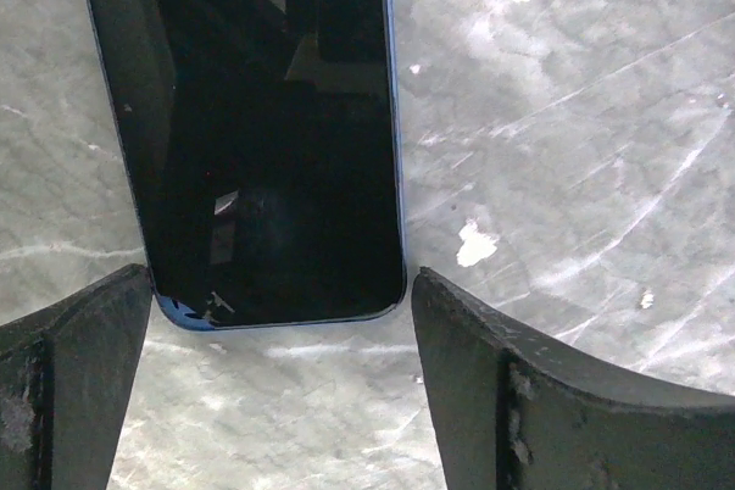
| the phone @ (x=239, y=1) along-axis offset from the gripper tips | 0.04 metres |
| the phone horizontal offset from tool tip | Left: 0.01 metres |
